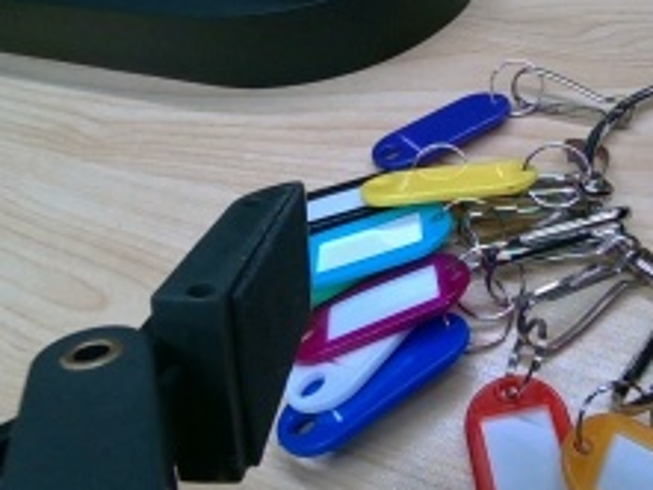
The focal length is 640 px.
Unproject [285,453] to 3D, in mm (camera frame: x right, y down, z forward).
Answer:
(-8, 45, 144)

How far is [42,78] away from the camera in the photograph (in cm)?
28.1

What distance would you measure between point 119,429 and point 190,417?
0.016 m

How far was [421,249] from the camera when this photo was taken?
0.152 m

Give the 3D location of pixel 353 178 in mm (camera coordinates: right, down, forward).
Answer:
(9, -20, 195)

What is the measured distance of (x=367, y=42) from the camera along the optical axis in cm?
22.4

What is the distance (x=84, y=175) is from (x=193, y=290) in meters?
0.169

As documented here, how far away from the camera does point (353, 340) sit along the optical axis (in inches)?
5.71

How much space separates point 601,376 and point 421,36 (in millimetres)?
147

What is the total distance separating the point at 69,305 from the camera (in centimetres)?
19.0

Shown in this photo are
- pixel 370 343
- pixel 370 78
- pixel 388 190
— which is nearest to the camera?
pixel 370 343

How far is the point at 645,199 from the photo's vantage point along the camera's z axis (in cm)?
16.1

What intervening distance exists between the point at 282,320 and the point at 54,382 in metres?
0.030

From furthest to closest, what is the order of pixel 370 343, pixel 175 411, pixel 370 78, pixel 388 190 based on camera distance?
pixel 370 78 → pixel 388 190 → pixel 370 343 → pixel 175 411

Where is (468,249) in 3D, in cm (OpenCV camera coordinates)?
(3.5, 0.1, 15.7)

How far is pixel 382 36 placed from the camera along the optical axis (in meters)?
0.225

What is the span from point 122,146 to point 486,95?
126 millimetres

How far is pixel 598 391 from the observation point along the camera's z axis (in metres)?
0.120

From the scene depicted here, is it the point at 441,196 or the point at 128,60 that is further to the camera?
the point at 128,60

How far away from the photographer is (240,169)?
21.1 cm

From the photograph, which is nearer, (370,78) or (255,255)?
(255,255)

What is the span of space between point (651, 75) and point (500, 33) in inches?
2.29

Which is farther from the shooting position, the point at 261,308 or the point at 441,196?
the point at 441,196
